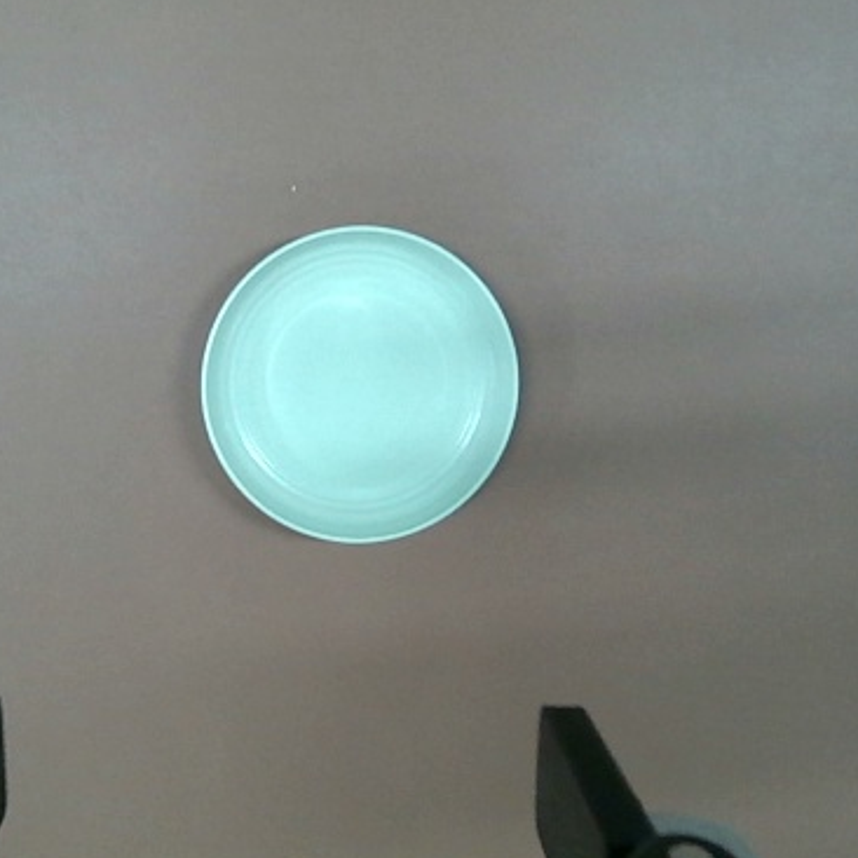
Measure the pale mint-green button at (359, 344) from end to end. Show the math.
Physical span ≈ 18.3 cm
Edges: (359, 226), (359, 542)
Span in the image = 542 - 226 = 316 px
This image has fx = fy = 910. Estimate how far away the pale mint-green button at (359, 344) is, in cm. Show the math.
Distance = focal length · physical span / span in the image = 910 · 18.3 / 316 = 52.7 cm
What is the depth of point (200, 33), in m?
0.51
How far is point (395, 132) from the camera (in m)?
0.52
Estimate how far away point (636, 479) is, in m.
0.54
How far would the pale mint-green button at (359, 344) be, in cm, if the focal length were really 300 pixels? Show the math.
Distance = focal length · physical span / span in the image = 300 · 18.3 / 316 = 17.4 cm
